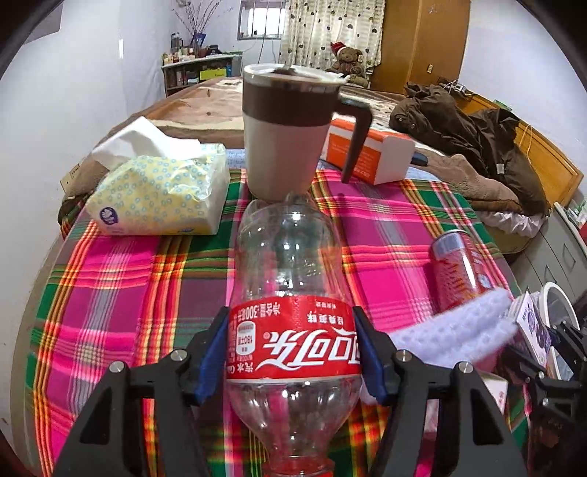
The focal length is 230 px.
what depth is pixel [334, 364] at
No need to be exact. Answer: It's about 3 inches away.
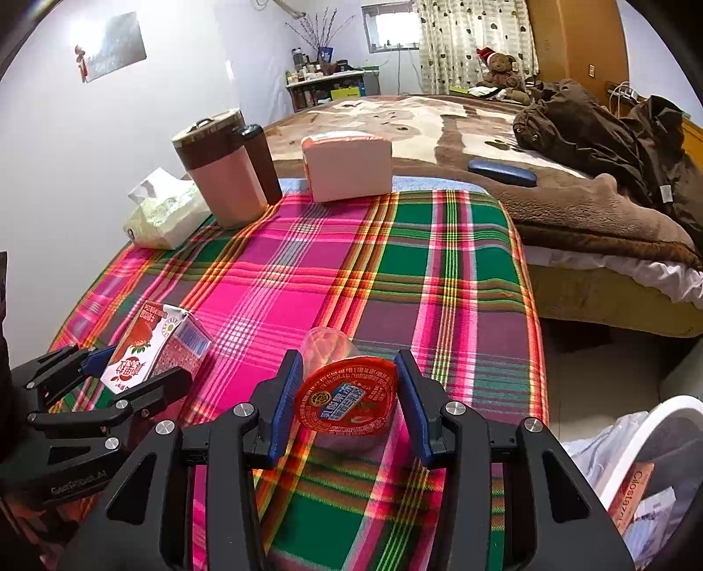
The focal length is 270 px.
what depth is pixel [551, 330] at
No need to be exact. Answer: It's about 24 inches away.
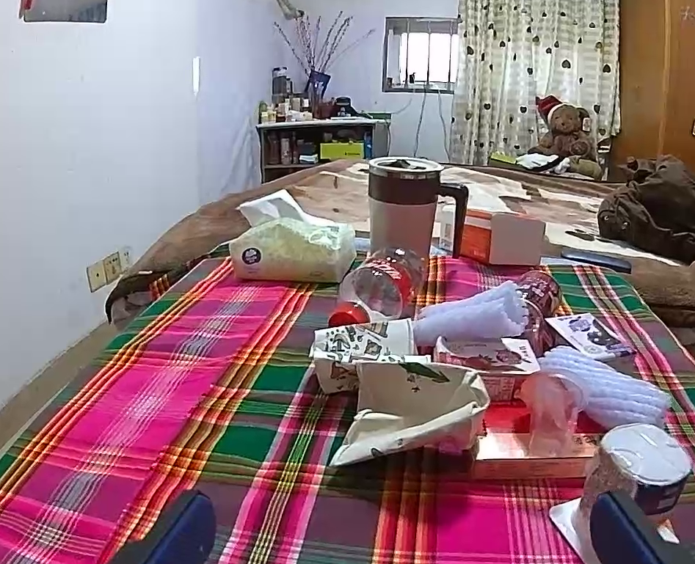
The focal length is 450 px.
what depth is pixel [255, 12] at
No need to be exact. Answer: It's about 89 inches away.
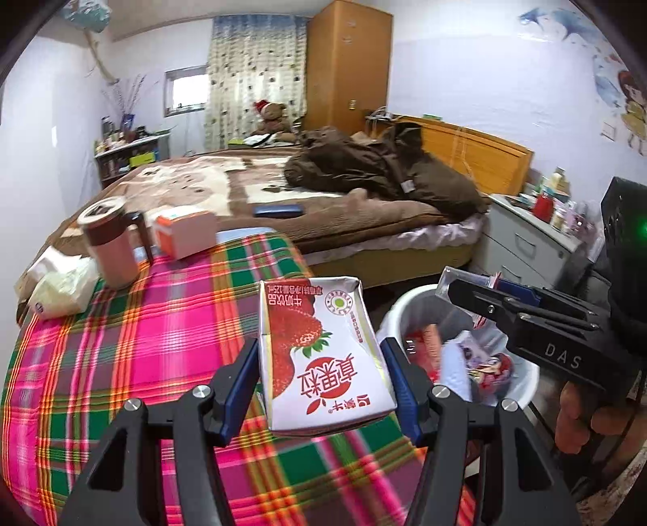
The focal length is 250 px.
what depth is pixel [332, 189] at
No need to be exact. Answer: It's about 35 inches away.
